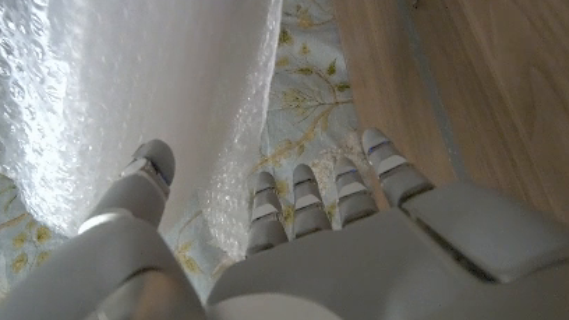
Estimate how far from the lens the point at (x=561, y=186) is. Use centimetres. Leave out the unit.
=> 17.5
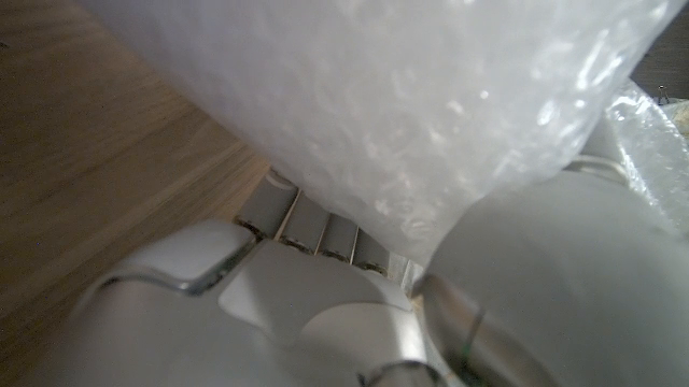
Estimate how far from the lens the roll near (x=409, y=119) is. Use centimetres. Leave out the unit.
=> 6.5
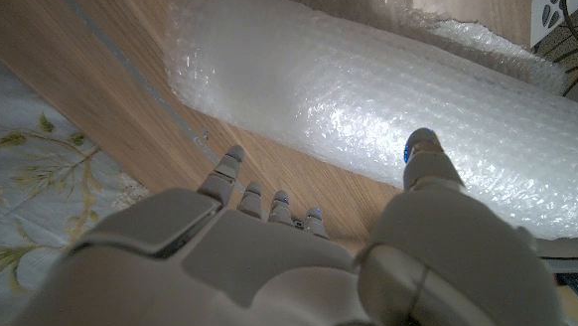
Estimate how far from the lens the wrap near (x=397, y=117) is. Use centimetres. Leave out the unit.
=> 17.7
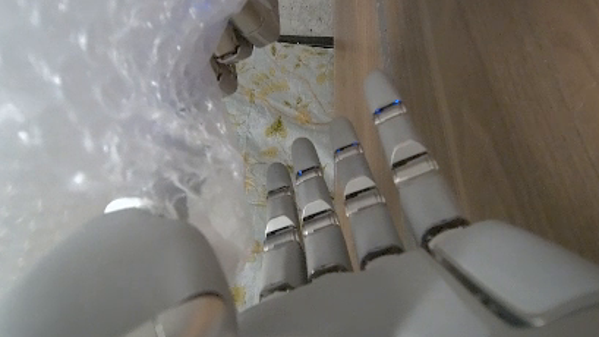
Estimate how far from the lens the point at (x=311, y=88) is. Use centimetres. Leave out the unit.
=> 75.8
